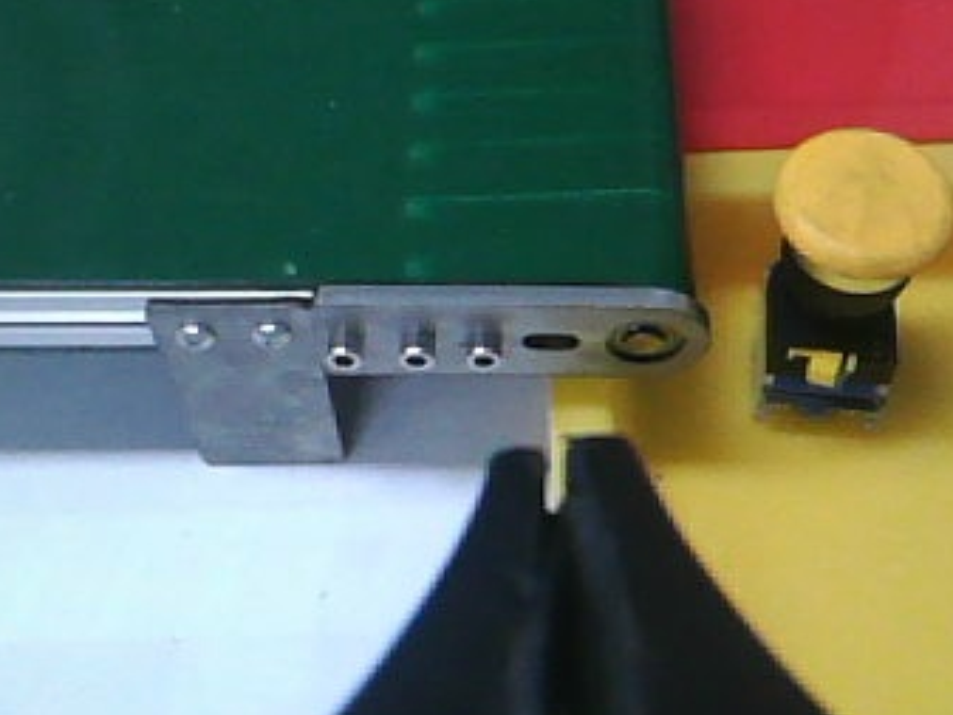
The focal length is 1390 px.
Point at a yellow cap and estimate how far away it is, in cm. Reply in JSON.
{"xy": [863, 207], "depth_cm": 28.6}
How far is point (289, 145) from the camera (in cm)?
30.3
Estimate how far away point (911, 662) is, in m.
0.305
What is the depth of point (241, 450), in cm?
32.7
